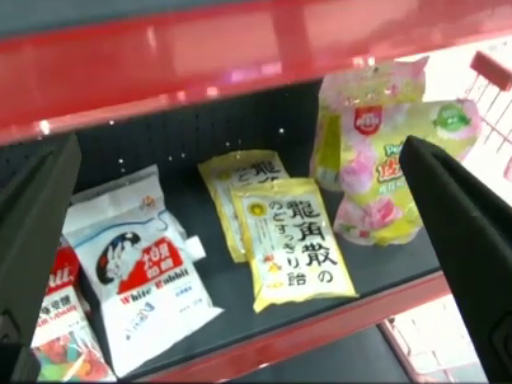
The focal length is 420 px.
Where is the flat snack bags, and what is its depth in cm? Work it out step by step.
Pixel: (295, 243)
Edges: (247, 251), (332, 234)
Size in pixels = sqrt((332 - 247)^2 + (251 - 234)^2) = 87 px
Actual size ≈ 12.4 cm
Depth = focal length * actual size / size in pixels = 420 * 12.4 / 87 = 59.9 cm
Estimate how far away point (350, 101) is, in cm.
53.4
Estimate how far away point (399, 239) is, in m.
0.577
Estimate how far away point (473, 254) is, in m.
0.090
